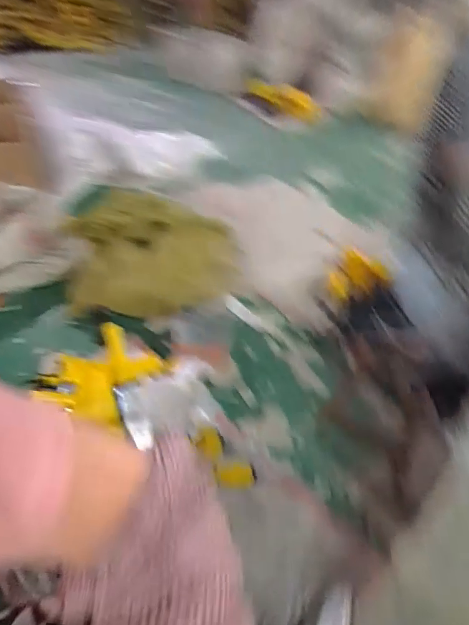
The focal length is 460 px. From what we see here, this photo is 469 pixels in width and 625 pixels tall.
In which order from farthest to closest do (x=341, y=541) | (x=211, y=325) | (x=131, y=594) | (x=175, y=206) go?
(x=175, y=206), (x=211, y=325), (x=341, y=541), (x=131, y=594)

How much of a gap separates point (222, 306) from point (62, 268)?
25.97 inches

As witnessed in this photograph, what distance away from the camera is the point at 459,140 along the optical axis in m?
0.864

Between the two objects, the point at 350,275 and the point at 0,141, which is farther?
the point at 0,141

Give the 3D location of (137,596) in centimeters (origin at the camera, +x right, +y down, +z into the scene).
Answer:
(-5.4, 15.7, 25.3)

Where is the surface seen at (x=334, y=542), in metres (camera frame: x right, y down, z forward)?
(0.243, 0.557, 1.110)

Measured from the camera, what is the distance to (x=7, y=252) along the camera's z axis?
1839mm

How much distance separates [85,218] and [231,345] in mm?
772

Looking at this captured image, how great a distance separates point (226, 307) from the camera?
1778mm

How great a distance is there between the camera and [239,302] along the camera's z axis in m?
1.834

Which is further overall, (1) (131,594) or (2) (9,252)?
(2) (9,252)

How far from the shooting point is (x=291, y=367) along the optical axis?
164.4 cm

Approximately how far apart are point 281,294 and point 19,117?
4.829 feet

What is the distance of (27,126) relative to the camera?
7.034 feet

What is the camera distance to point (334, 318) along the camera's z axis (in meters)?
1.828

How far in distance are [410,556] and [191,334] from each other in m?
1.323

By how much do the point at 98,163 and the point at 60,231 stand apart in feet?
2.293

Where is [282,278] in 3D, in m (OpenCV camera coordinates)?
(0.220, -0.155, 2.087)

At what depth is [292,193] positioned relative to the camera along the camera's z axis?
2.422 metres

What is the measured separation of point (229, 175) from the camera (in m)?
2.869

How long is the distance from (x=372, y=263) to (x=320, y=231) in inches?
15.26

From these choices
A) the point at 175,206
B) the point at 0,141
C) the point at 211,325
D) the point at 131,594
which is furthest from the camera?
the point at 0,141

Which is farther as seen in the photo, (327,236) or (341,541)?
(327,236)
